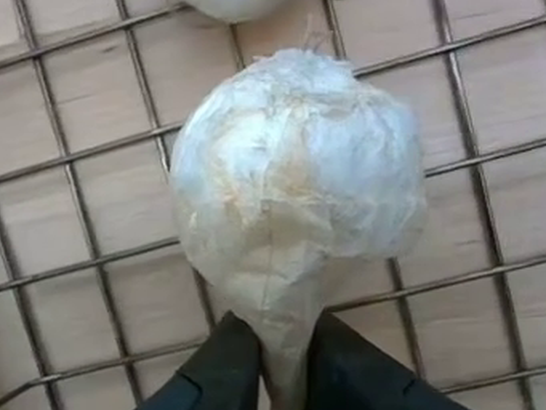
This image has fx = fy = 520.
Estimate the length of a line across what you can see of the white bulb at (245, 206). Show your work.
Real span ≈ 3.5 cm
Edges: (171, 163), (349, 268)
Span in the image = √((349 − 171)² + (268 − 163)²) = 207 px
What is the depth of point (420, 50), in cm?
14.1
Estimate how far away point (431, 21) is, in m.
0.140
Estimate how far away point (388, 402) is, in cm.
6.6
